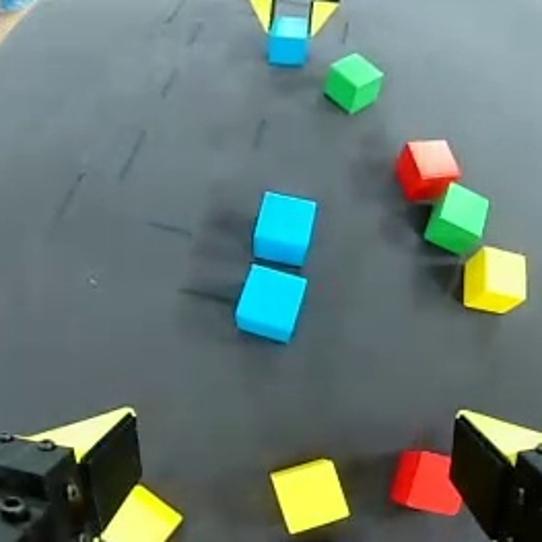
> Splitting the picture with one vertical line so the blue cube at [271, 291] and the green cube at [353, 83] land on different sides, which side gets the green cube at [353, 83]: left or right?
right
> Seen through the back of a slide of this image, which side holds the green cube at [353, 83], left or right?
left
